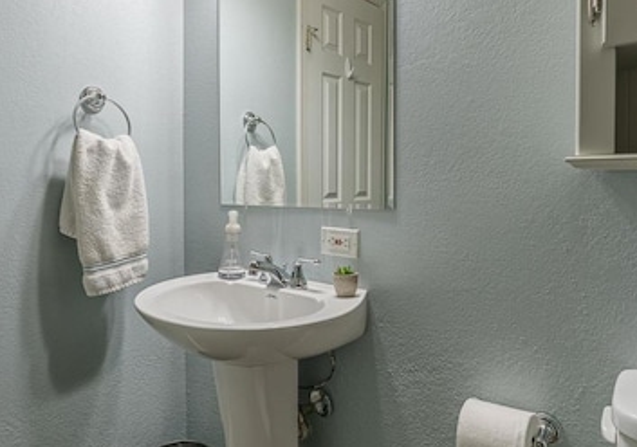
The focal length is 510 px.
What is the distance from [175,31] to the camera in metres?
1.61

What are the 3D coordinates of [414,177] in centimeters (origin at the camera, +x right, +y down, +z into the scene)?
(21, -10, 113)

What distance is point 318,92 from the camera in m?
1.32

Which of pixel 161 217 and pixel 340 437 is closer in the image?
pixel 340 437

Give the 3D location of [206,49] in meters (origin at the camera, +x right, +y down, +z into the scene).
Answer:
(-0.35, -0.54, 1.56)

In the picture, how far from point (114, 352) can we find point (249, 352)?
697 mm

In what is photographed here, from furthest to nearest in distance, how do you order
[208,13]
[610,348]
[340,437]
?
[208,13], [340,437], [610,348]

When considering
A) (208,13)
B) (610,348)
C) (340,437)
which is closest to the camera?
(610,348)

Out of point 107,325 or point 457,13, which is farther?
point 107,325

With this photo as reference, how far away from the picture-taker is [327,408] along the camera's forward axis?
1.28 meters

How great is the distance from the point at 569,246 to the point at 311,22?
832 mm

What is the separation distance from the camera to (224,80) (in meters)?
1.51

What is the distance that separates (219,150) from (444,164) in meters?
0.73

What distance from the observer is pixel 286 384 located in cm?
119

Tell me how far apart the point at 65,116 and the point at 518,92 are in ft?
3.67

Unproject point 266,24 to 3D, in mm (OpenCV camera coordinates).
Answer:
(-148, -555, 1419)

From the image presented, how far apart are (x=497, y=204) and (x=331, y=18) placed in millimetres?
636

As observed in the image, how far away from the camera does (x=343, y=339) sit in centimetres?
111

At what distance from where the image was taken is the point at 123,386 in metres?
1.51

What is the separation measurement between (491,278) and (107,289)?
0.95 meters

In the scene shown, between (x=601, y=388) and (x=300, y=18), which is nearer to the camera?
(x=601, y=388)

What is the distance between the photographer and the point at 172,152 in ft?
5.31

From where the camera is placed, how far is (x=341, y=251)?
125cm
